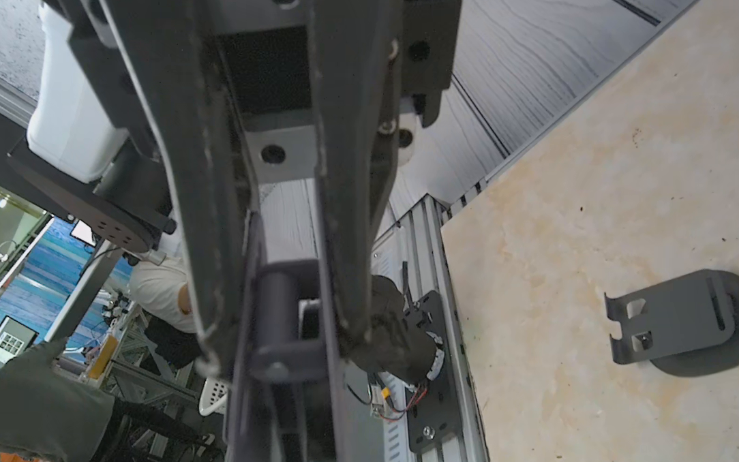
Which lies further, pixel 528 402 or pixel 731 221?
pixel 528 402

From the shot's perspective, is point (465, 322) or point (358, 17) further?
point (465, 322)

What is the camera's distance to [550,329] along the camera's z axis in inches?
17.80

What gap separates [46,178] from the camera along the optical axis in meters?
0.372

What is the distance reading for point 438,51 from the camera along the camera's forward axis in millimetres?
123

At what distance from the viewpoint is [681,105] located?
1.533 ft

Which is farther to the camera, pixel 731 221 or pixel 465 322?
pixel 465 322

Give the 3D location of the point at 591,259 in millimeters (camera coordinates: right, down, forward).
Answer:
(218, 28, 457)

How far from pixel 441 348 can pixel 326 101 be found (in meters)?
0.486

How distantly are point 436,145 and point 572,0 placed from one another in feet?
0.790

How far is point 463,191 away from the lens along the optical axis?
0.755 meters

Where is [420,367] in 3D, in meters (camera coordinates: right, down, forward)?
(0.058, 0.149, 0.524)

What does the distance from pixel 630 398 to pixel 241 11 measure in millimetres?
394

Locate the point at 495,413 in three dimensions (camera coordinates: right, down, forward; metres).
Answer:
(0.124, 0.170, 0.451)

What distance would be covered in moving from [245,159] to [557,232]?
46.1 cm

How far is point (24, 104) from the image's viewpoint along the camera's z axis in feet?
2.105

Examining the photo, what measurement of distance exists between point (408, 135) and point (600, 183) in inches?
16.81

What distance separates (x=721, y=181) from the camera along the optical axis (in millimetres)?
398

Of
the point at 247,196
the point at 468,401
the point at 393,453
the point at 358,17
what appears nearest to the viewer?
the point at 358,17

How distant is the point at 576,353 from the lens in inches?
16.39

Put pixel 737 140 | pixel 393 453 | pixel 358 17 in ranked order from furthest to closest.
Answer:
pixel 393 453 > pixel 737 140 > pixel 358 17

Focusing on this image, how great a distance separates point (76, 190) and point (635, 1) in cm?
65.4

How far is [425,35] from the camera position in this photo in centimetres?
12.0
